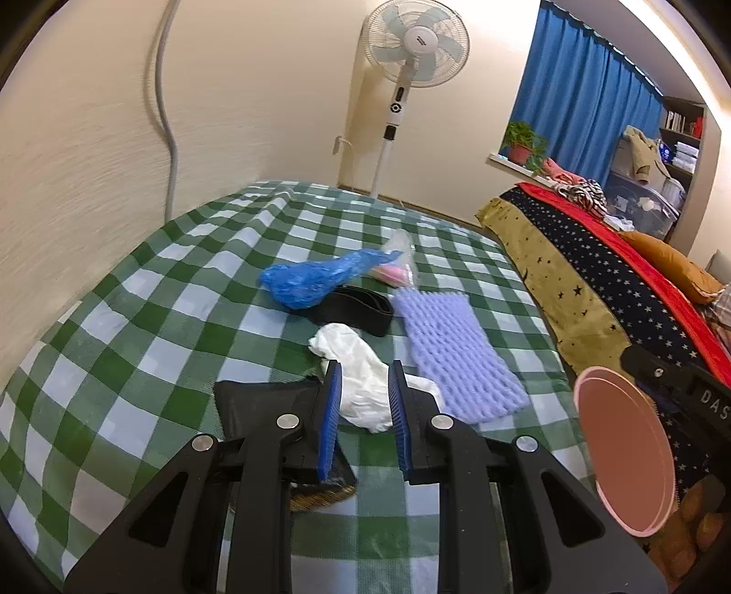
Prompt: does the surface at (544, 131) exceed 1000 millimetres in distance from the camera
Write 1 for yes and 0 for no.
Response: 1

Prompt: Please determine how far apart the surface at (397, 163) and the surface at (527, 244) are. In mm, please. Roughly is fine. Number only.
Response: 864

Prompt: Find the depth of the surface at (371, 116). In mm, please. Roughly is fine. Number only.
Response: 1214

